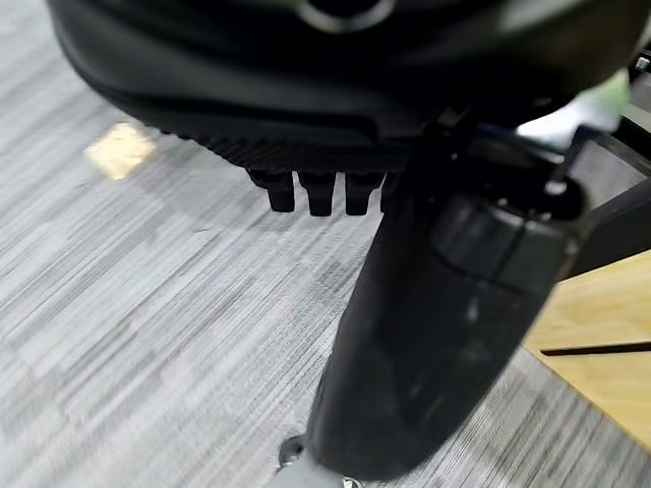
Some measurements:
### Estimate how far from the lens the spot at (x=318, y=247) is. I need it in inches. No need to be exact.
The spot at (x=318, y=247) sits about 27 in away.

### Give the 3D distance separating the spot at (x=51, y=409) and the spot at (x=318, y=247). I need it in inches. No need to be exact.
Roughly 23 in.

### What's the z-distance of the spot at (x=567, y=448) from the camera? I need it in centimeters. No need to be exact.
The depth is 57 cm.

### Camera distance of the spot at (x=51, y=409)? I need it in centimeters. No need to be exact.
About 56 cm.

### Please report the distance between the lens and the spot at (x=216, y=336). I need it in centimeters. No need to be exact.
61 cm from the camera.

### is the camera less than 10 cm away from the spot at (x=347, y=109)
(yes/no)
Yes.

